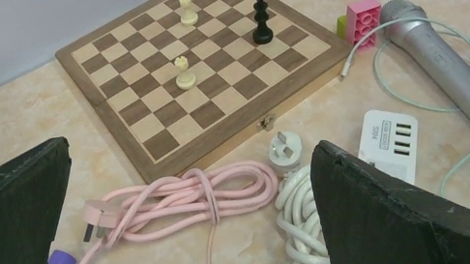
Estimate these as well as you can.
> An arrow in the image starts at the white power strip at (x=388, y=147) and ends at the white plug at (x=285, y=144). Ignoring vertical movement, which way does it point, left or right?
left
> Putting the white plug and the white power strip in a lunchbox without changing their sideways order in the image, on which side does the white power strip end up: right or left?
right
